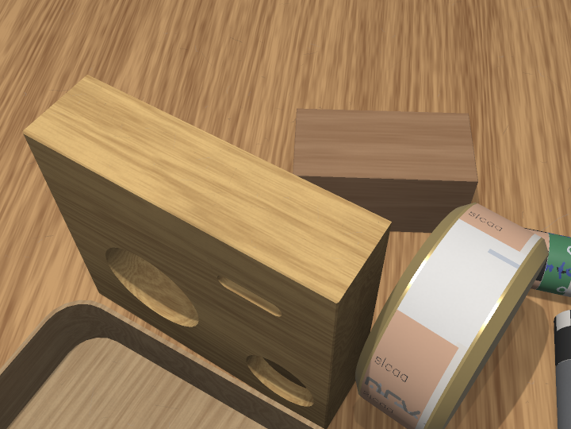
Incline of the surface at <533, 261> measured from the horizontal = 48°
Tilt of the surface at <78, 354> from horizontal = 0°
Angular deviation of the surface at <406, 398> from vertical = 15°
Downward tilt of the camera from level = 54°
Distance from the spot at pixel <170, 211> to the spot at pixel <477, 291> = 0.10 m
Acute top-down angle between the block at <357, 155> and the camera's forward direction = 86°
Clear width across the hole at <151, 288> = 0.05 m
